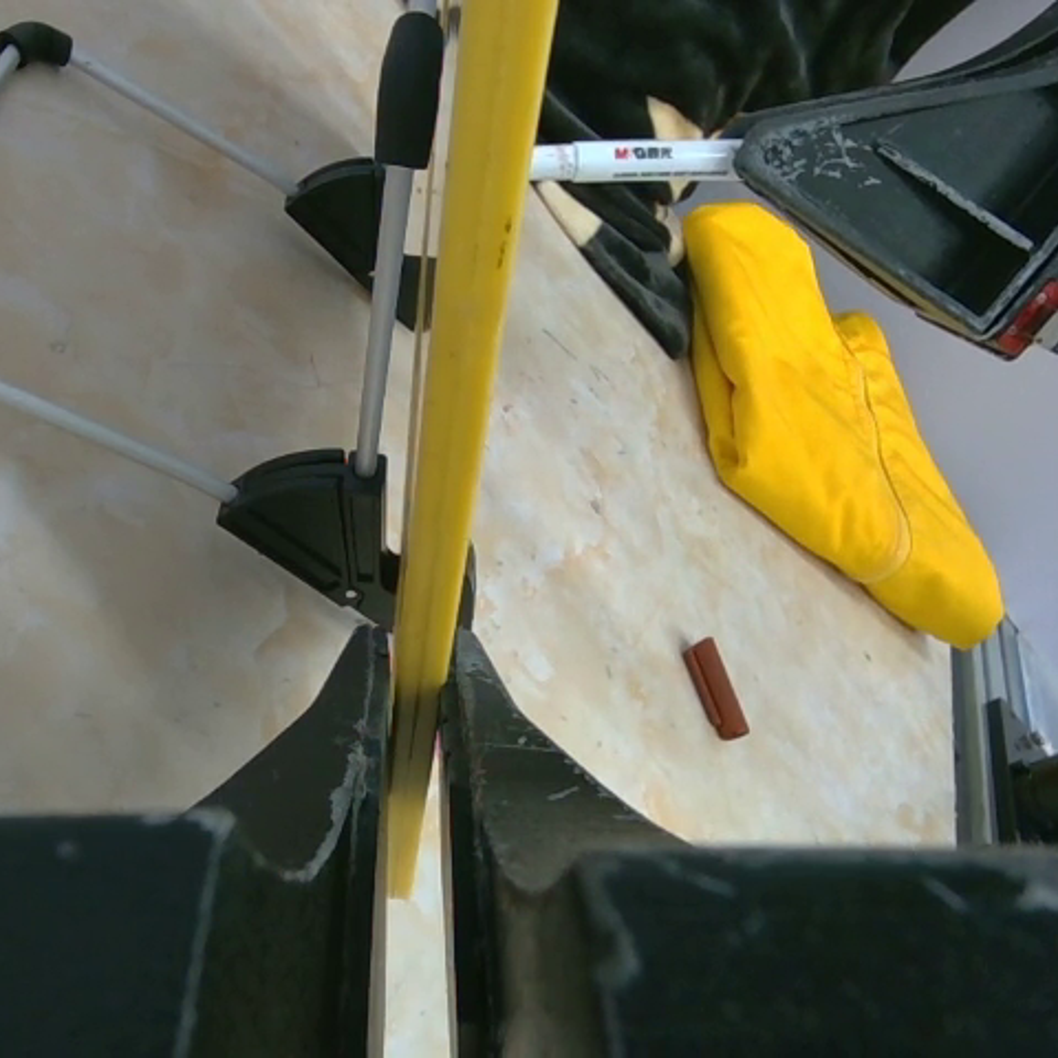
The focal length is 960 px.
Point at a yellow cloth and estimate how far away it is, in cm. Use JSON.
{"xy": [812, 435], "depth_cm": 55.3}
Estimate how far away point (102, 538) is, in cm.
22.1
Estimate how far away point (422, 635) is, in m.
0.112
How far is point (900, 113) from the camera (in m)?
0.237
